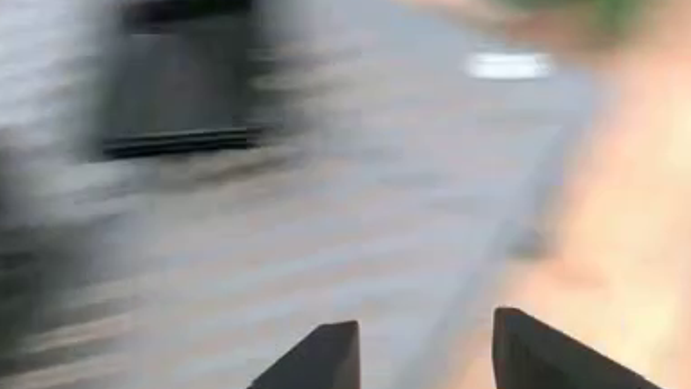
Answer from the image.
[request] which of the point at (38, 254) and the point at (537, 184) does the camera see from farther away
Reply in plain English.
[reply] My answer is the point at (38, 254).
[request] How much distance lies between the point at (38, 254) and the point at (537, 184), point to point? A rough figure will do. Reply in plain English.
[reply] 15 centimeters
[request] Say the depth of the point at (319, 60). A rough figure will do. Reply in plain English.
[reply] Looks like 20 centimeters.
